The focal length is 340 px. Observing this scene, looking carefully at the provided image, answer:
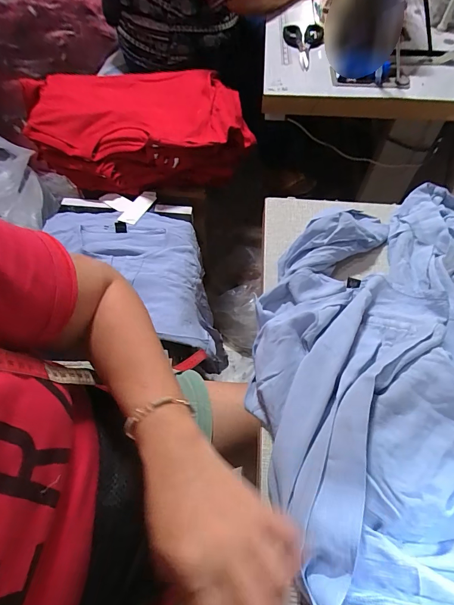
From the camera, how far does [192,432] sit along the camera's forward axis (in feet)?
0.927

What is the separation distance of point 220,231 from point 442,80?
2.902 ft

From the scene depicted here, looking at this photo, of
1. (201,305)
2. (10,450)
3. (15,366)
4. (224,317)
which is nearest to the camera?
(10,450)

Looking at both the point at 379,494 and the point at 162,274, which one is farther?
the point at 162,274

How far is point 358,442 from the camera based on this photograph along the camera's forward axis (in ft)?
0.883

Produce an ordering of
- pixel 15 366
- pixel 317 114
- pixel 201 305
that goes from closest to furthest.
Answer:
pixel 15 366
pixel 317 114
pixel 201 305

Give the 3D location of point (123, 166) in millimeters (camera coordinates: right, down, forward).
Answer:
(-253, -334, 843)

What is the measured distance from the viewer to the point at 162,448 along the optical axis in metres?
0.266

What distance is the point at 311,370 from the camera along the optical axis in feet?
1.056

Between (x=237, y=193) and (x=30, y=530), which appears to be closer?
(x=30, y=530)

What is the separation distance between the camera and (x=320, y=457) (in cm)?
28.0

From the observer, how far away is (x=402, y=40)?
765 millimetres

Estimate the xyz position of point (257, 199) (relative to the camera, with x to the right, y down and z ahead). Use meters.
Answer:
(0.120, -0.412, 1.372)

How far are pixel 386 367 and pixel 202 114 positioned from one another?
2.552ft

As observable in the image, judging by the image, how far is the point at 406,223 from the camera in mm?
450

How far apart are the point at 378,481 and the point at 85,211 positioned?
2.753 ft

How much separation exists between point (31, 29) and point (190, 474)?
4.503ft

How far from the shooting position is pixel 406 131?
81.0 centimetres

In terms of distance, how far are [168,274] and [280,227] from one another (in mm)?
342

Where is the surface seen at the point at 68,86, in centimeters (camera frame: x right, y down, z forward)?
(-39.7, -54.1, 86.1)

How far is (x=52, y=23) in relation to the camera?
1.036 metres

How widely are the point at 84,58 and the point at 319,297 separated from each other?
4.051ft

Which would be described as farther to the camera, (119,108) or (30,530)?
(119,108)
